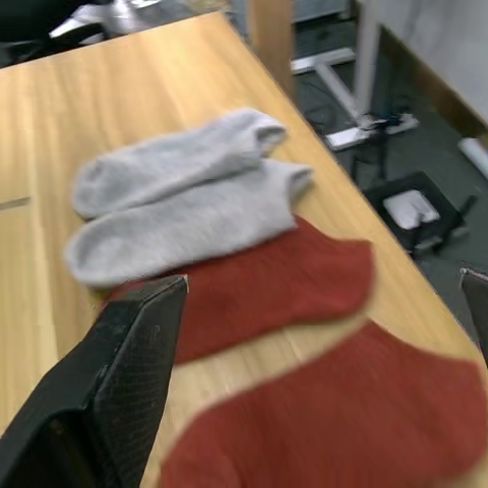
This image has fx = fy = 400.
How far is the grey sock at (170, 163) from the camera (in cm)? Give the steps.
Real span: about 18.5 cm
Edges: (72, 196), (282, 127)
Apparent span = sqrt((282 - 72)^2 + (196 - 127)^2) = 221 px
Distance = focal length * real span / apparent span = 400 * 18.5 / 221 = 33.5 cm
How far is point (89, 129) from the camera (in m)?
0.381
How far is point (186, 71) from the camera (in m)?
0.431
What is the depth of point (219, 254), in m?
0.284
